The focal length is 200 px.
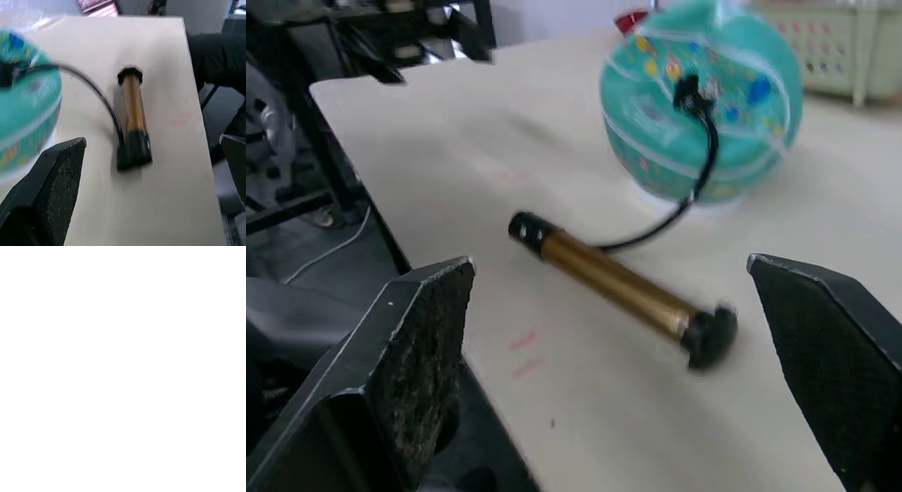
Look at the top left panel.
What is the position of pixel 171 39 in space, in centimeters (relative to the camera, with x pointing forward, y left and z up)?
(50.9, -12.4, 21.3)

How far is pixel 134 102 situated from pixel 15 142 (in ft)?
0.538

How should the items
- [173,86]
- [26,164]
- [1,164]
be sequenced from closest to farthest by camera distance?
[1,164] → [26,164] → [173,86]

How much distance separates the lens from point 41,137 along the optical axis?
0.216 meters

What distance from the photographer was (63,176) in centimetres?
7.4

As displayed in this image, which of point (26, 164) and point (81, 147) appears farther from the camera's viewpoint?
point (26, 164)

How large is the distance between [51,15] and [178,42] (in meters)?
0.387

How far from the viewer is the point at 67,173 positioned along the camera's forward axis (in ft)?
0.257

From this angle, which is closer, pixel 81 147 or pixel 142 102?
pixel 81 147

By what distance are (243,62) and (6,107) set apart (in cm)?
91.0

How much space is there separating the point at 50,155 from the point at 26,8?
67.9cm

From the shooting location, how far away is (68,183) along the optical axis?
3.10 inches

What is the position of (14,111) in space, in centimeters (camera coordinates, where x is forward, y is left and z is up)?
(18.5, 9.6, 1.0)

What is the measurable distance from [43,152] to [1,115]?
0.127 meters

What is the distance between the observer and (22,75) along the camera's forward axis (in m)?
0.220

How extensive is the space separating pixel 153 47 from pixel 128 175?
341 mm

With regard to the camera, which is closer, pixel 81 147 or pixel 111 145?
pixel 81 147

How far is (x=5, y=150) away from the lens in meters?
0.175

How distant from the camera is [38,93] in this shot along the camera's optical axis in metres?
0.213

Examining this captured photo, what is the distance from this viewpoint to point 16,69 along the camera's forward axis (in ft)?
0.705

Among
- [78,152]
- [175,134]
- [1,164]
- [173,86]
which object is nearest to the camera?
[78,152]

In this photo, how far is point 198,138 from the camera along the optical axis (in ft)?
0.913

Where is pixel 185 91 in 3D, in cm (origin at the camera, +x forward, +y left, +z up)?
(35.6, -11.1, 5.6)
